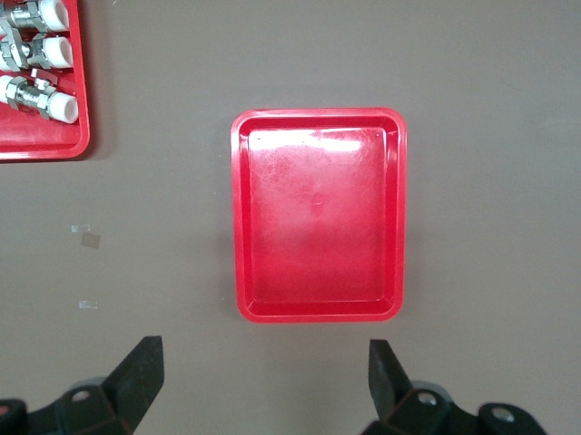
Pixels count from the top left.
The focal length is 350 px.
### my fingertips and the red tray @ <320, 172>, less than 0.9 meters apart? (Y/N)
Y

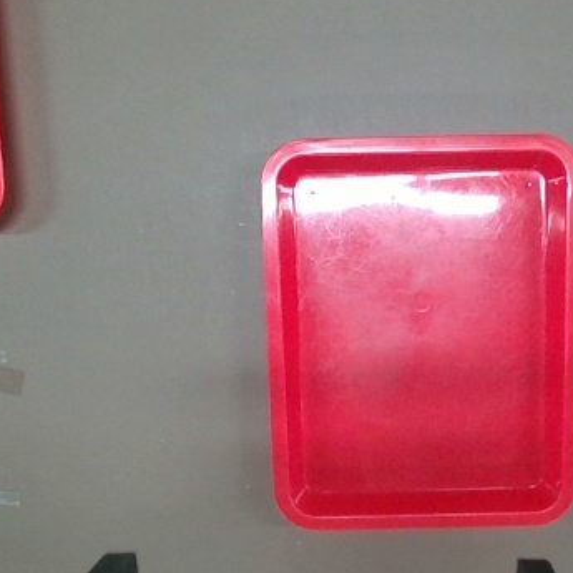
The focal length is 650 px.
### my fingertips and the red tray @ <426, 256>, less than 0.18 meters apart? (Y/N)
N

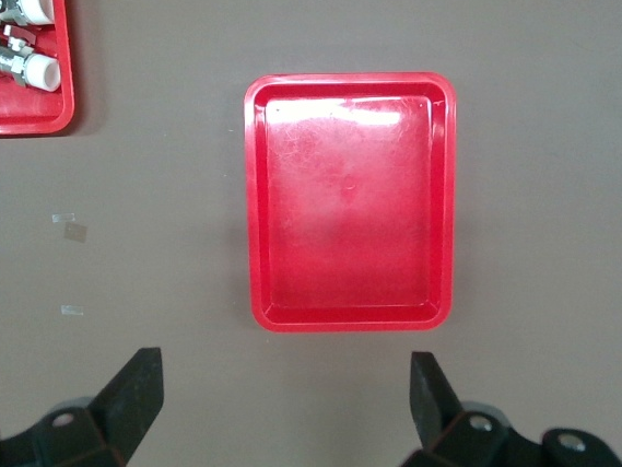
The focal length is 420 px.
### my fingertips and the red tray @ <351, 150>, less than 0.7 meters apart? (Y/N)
Y

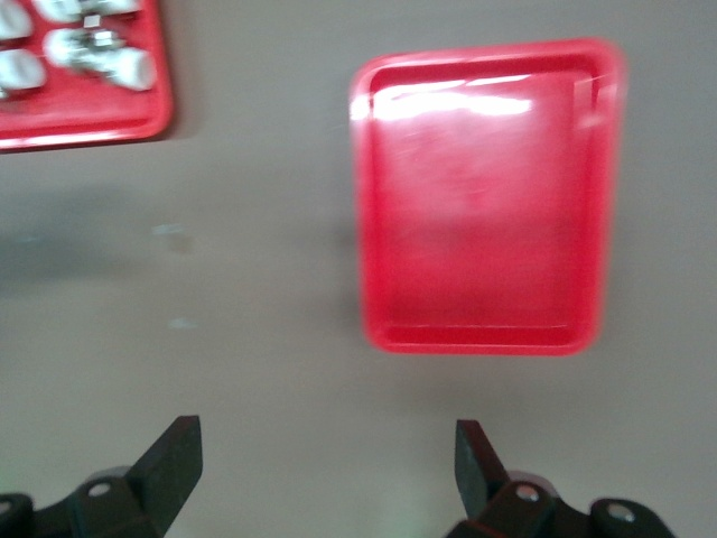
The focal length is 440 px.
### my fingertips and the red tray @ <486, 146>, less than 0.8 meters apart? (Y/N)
Y

